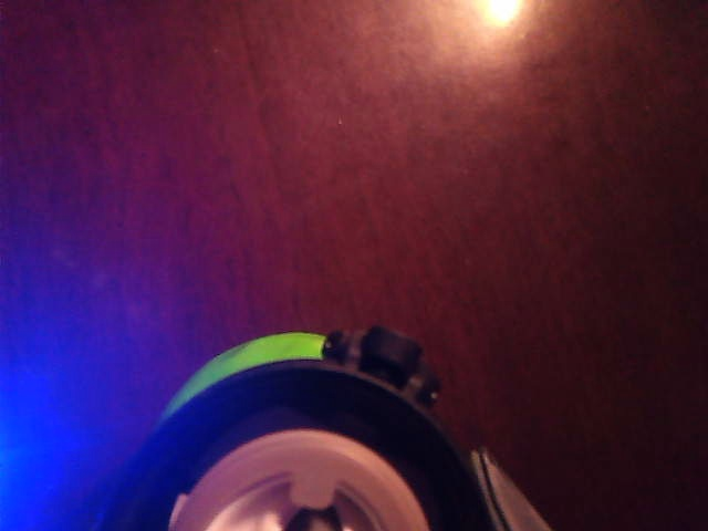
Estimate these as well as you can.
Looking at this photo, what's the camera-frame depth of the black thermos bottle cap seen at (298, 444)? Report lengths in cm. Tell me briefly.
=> 8 centimeters.
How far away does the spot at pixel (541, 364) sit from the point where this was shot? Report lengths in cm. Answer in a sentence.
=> Its depth is about 19 centimeters.
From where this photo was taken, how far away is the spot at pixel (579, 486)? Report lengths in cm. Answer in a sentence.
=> The spot at pixel (579, 486) sits about 19 centimeters away.
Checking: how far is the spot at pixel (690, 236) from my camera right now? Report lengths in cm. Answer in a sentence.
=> I'd estimate 20 centimeters.
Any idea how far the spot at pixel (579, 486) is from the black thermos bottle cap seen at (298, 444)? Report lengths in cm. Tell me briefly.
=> Close to 16 centimeters.
